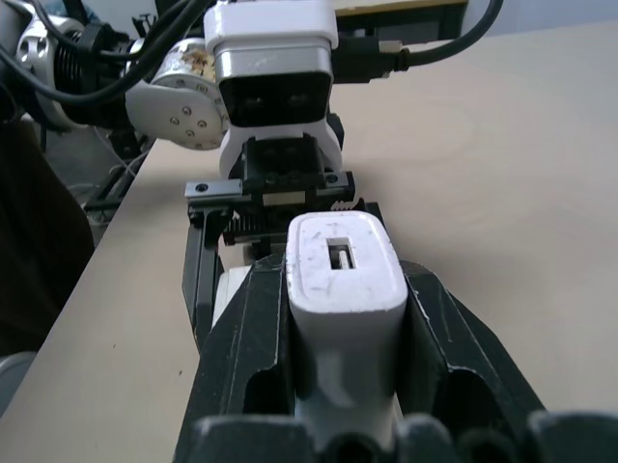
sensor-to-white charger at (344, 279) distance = 7.1 cm.
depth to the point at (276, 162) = 17.2 cm.
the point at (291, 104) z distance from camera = 15.4 cm.
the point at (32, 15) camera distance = 23.0 cm.
